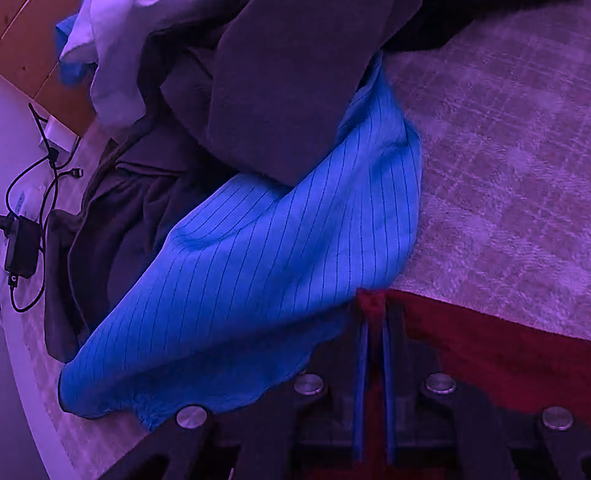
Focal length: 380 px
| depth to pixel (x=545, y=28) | 0.161 metres |
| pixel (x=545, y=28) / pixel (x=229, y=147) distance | 0.191 metres |
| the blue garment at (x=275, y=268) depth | 0.136 metres |
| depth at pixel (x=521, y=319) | 0.132 metres |
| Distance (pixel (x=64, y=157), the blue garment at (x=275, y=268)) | 0.433 metres |
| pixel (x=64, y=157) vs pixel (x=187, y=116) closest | Pixel (x=187, y=116) |
